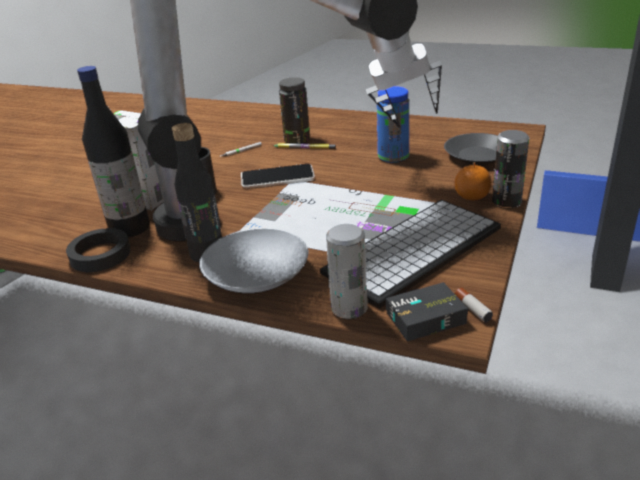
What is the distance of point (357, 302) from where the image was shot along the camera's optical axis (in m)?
0.880

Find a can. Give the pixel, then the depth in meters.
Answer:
(510, 168), 1.083 meters

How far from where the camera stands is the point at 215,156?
1416 mm

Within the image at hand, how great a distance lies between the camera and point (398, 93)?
125.4 cm

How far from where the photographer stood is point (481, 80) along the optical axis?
4433 mm

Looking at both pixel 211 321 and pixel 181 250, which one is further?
pixel 211 321

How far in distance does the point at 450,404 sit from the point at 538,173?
167.0cm

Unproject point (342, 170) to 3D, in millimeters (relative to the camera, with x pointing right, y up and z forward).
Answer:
(47, 146, 1310)

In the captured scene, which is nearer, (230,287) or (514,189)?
(230,287)

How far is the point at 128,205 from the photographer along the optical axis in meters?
1.107

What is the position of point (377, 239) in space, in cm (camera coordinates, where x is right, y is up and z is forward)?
(9.6, 0.1, 104.1)

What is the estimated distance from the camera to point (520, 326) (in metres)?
2.205

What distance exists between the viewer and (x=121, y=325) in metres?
2.366

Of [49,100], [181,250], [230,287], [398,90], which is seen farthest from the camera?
[49,100]

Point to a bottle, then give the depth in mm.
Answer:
(111, 160), 1056 mm

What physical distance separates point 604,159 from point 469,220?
2.538 metres

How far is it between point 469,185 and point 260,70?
4.042 m

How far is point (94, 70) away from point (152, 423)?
1274 millimetres

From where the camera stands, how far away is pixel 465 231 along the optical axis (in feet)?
3.421
